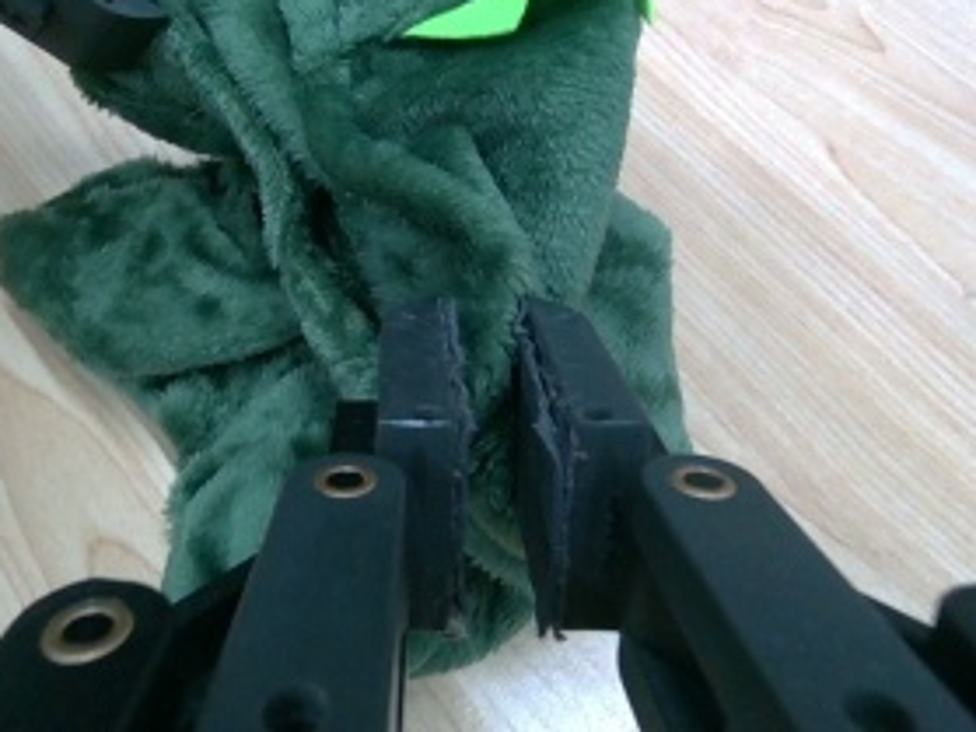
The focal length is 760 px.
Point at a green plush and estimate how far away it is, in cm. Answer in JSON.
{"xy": [407, 131], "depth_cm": 11.8}
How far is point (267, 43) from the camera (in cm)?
13.8
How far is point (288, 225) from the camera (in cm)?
12.5
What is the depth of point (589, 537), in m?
0.076
